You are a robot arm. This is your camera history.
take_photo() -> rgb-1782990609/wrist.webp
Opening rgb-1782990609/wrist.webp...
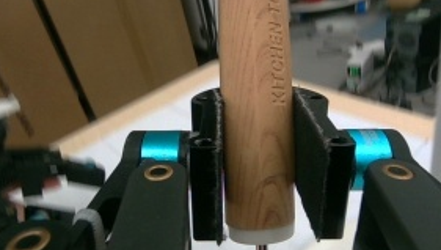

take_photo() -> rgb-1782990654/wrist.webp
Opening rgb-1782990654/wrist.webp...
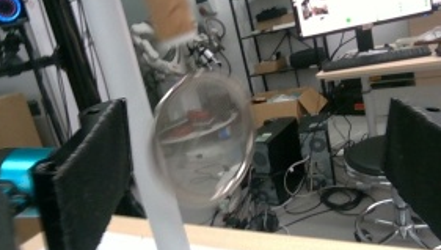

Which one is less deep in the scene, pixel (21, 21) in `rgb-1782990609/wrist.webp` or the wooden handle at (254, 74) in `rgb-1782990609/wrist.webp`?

For pixel (21, 21) in `rgb-1782990609/wrist.webp` versus the wooden handle at (254, 74) in `rgb-1782990609/wrist.webp`, closer to the camera is the wooden handle at (254, 74) in `rgb-1782990609/wrist.webp`.

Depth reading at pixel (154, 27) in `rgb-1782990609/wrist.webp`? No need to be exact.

The distance between the lens and pixel (154, 27) in `rgb-1782990609/wrist.webp` is 1.9 m.

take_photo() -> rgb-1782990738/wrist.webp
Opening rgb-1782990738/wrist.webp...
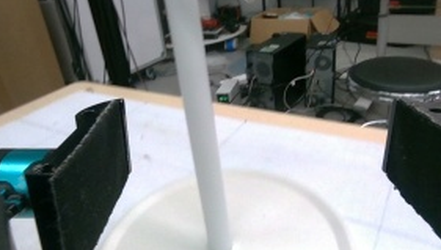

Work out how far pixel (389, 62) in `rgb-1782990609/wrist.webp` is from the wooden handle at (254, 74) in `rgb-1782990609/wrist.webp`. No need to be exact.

The segment joining pixel (389, 62) in `rgb-1782990609/wrist.webp` and the wooden handle at (254, 74) in `rgb-1782990609/wrist.webp` has a length of 1.7 m.

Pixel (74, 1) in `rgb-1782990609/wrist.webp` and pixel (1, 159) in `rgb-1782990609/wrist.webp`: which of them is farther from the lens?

As for pixel (74, 1) in `rgb-1782990609/wrist.webp` and pixel (1, 159) in `rgb-1782990609/wrist.webp`, the farther away is pixel (74, 1) in `rgb-1782990609/wrist.webp`.

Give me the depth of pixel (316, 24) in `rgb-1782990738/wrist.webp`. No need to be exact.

From the lens, pixel (316, 24) in `rgb-1782990738/wrist.webp` is about 2.2 m away.

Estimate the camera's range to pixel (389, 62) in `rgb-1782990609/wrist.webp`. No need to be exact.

Pixel (389, 62) in `rgb-1782990609/wrist.webp` appears at a camera distance of 1.6 m.

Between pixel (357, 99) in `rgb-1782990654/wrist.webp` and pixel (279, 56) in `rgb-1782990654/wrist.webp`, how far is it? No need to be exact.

Pixel (357, 99) in `rgb-1782990654/wrist.webp` lies at a distance from pixel (279, 56) in `rgb-1782990654/wrist.webp` of about 0.8 m.

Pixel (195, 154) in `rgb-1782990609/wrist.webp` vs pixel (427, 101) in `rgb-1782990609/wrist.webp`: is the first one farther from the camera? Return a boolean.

False

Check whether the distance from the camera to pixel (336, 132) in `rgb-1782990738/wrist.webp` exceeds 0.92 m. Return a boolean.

False

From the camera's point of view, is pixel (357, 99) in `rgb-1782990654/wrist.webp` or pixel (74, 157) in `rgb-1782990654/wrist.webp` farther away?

Of pixel (74, 157) in `rgb-1782990654/wrist.webp` and pixel (357, 99) in `rgb-1782990654/wrist.webp`, the camera is farther from pixel (357, 99) in `rgb-1782990654/wrist.webp`.

